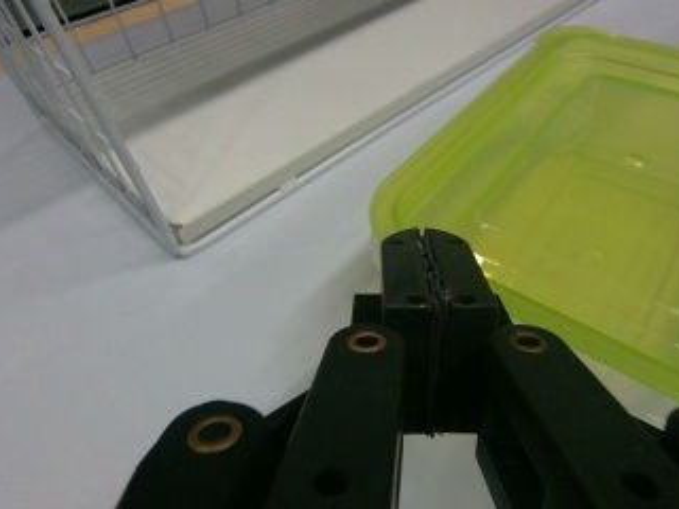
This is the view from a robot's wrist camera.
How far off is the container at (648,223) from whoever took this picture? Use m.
0.176m
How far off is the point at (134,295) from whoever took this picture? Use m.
0.182m
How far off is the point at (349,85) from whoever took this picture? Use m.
0.243m
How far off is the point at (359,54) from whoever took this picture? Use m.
0.266m
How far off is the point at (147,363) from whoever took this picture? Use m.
0.161m
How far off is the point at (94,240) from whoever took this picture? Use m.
0.205m
